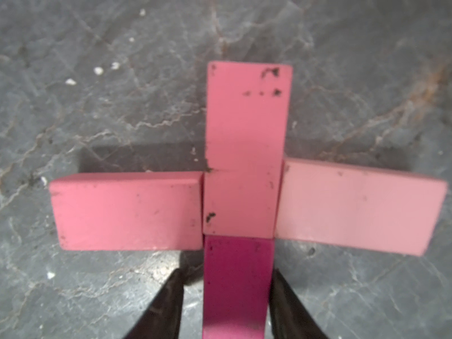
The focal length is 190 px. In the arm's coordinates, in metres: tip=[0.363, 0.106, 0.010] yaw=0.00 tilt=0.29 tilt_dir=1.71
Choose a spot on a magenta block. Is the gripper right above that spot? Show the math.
Magenta block: pixel (238, 287)
Where the gripper would land: (230, 278)
Gap right in the image: about 0.004 m
Gap up in the image: about 0.007 m, ignoring height (the point only appears below the landing spot because of the viewpoint)
Image right, in the arm's axes = (cos(yaw), sin(yaw)) = (cos(0.00), sin(0.00)) = (1.000, 0.000)
Image up, in the arm's axes = (-sin(yaw), cos(yaw)) = (0.000, 1.000)
Move = gap right * image right + gap up * image up = 0.004 * (1.000, 0.000) + 0.007 * (0.000, 1.000) = (0.004, 0.007) m
Target = tip + move = (0.363, 0.106) + (0.004, 0.007) = (0.367, 0.113) m
Distance to move = sqrt(0.004^2 + 0.007^2) = 0.008 m
Lined up (within 0.02 m)? 0.008 < 0.02, so yes
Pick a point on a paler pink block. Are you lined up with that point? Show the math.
Paler pink block: pixel (358, 205)
Where the gripper would land: (230, 278)
Gap right in the image: about 0.050 m
Gap up in the image: about 0.042 m
Image right, in the arm's axes = (cos(yaw), sin(yaw)) = (cos(0.00), sin(0.00)) = (1.000, 0.000)
Image up, in the arm's axes = (-sin(yaw), cos(yaw)) = (0.000, 1.000)
Move = gap right * image right + gap up * image up = 0.050 * (1.000, 0.000) + 0.042 * (0.000, 1.000) = (0.050, 0.042) m
Target = tip + move = (0.363, 0.106) + (0.050, 0.042) = (0.413, 0.148) m
Distance to move = sqrt(0.050^2 + 0.042^2) = 0.065 m
Lined up (within 0.02 m)? 0.065 >= 0.02, so no
